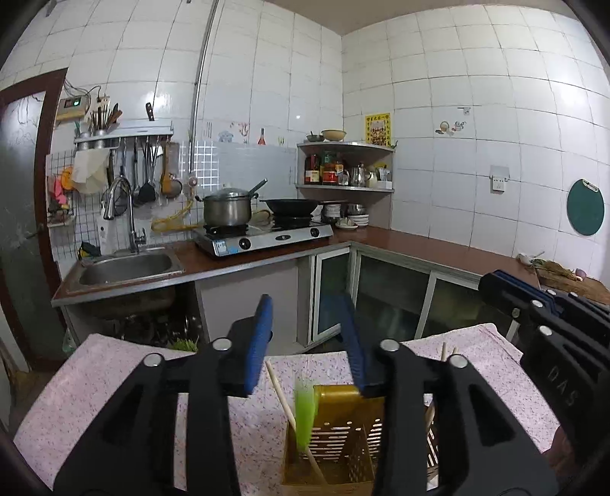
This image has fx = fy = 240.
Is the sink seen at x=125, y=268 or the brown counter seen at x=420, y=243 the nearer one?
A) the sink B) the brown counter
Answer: A
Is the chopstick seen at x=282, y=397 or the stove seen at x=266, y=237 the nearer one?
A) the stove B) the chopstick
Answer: B
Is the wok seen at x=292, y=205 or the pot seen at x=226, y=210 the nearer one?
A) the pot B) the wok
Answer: A
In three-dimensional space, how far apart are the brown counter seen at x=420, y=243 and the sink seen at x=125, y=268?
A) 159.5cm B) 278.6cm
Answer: A
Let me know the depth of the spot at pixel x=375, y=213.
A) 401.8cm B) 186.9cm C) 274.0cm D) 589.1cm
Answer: B
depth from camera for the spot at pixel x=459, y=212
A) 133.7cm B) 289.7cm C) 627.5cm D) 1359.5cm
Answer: A
